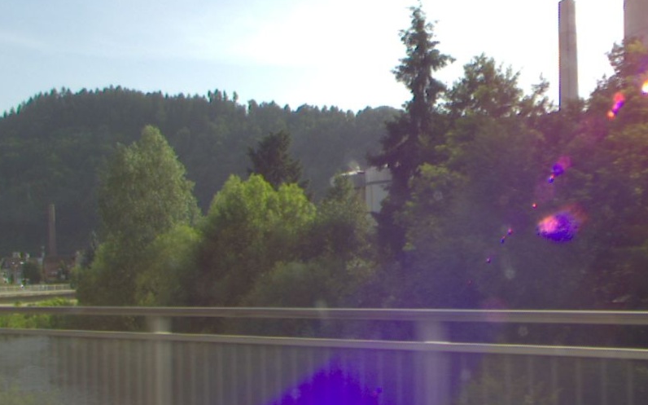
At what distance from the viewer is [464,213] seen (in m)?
26.8

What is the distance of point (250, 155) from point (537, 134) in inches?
1483

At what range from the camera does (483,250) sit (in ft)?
82.0

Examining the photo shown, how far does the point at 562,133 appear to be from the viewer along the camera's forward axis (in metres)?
30.4

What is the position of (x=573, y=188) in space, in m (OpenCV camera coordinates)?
(8.65, -0.51, 27.09)

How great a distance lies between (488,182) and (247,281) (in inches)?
699

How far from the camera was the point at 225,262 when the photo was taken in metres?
41.1

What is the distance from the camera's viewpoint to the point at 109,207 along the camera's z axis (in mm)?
55861

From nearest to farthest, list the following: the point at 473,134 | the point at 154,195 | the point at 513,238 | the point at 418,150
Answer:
1. the point at 513,238
2. the point at 473,134
3. the point at 418,150
4. the point at 154,195

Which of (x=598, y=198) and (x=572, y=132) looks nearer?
(x=598, y=198)

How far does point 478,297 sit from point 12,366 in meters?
22.2

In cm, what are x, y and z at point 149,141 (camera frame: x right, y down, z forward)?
(-1158, -383, 5735)

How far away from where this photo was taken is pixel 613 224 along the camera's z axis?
28488 mm

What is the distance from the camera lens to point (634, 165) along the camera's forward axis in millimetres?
25464

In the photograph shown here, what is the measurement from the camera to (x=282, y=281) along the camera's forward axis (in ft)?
117

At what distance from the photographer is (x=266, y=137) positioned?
220ft

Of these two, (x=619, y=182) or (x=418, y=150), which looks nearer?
(x=619, y=182)

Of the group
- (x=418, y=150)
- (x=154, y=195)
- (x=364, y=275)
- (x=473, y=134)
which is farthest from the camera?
(x=154, y=195)

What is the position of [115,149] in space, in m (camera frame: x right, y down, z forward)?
(-13.42, -3.17, 55.72)

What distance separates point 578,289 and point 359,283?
1018 centimetres

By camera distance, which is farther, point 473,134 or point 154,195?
point 154,195

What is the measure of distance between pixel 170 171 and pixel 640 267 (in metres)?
39.4

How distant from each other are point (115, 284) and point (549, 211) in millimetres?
36516
